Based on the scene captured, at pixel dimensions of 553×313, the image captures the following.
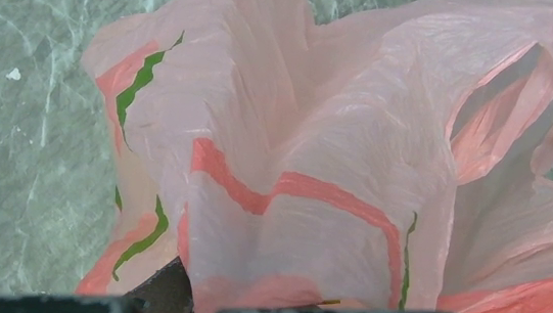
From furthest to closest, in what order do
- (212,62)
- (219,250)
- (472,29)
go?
(472,29) → (212,62) → (219,250)

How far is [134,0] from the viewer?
0.374 meters

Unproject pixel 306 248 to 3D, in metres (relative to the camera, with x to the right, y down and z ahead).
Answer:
(0.007, 0.021, 0.102)

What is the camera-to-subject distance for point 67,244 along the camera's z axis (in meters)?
0.329

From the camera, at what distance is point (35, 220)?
33.2 cm

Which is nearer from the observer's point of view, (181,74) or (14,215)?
(181,74)

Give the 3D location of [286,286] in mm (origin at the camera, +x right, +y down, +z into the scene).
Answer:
(2, 26, 86)

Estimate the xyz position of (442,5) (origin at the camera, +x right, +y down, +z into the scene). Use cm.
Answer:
(5.9, -5.4, 16.3)

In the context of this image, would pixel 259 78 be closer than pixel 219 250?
No

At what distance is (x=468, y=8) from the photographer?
0.160 m

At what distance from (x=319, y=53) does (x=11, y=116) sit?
0.299m

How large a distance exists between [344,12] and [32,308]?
37.2cm

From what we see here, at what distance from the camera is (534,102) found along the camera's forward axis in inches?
6.31

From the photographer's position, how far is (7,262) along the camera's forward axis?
325mm

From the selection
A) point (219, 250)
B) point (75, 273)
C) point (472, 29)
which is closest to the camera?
point (219, 250)

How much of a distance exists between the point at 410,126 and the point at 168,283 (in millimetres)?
91

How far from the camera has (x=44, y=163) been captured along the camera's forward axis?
34.2 centimetres

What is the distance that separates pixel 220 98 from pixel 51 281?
0.277 meters

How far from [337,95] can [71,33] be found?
310mm

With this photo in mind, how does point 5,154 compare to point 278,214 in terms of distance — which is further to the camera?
point 5,154

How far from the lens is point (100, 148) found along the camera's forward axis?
0.346m

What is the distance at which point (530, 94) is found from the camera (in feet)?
0.523

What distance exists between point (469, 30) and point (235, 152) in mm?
97
